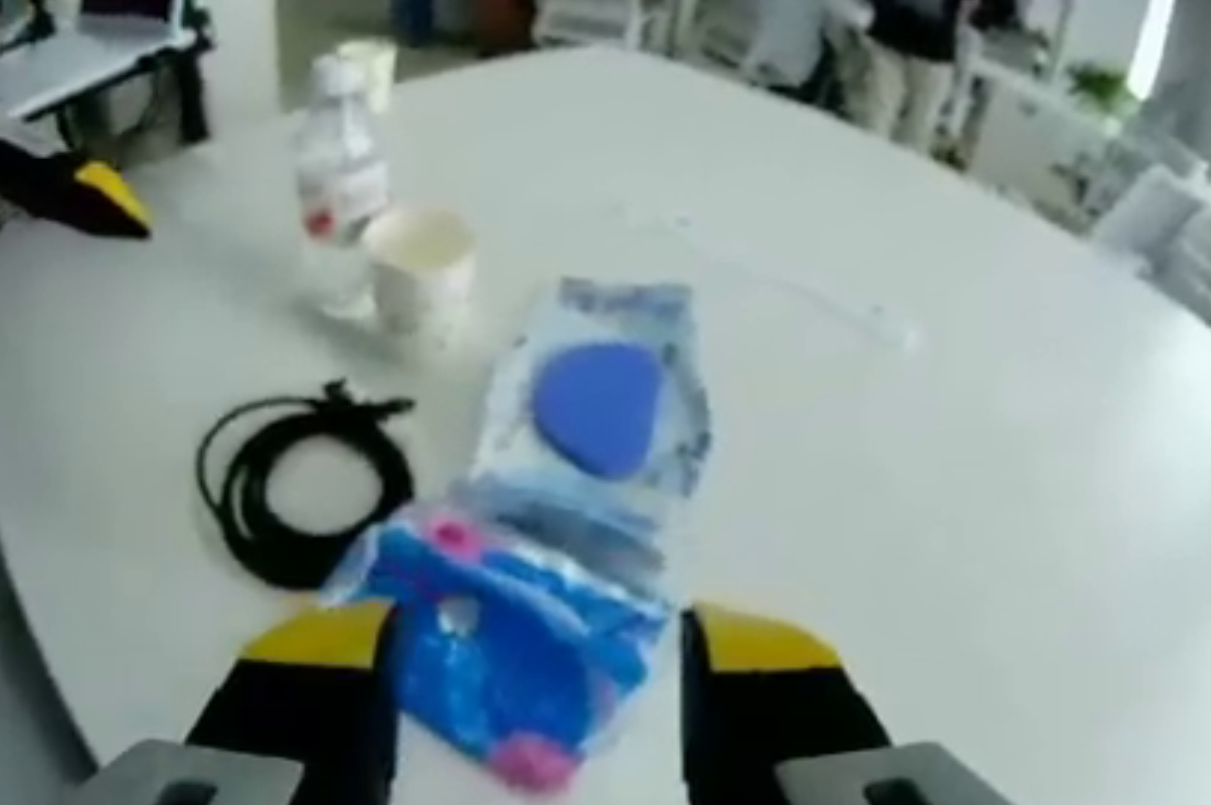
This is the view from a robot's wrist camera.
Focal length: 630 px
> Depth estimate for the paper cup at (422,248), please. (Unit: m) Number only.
0.365
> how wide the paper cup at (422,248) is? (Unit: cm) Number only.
5.6
